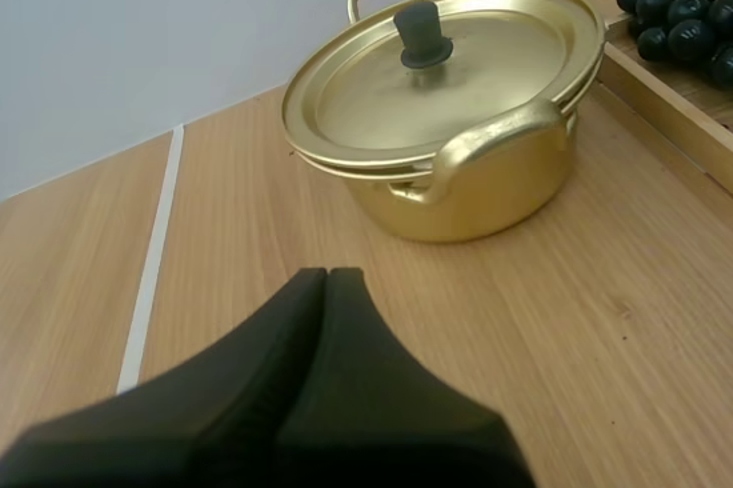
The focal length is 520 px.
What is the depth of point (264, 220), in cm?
33.9
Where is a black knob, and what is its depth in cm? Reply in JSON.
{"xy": [417, 22], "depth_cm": 25.3}
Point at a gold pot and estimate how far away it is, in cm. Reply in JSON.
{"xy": [497, 95], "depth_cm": 23.4}
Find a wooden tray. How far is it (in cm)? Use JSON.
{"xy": [723, 128], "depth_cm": 23.8}
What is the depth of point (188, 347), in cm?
27.6
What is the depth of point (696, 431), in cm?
17.4
